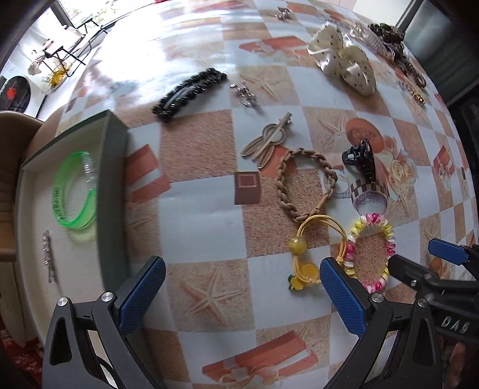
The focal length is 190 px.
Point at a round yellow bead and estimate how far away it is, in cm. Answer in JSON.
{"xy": [296, 245], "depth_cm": 12.7}
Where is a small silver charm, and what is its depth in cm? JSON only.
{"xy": [250, 99], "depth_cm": 15.2}
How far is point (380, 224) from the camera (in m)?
0.131
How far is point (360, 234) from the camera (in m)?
0.134
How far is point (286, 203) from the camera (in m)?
0.133
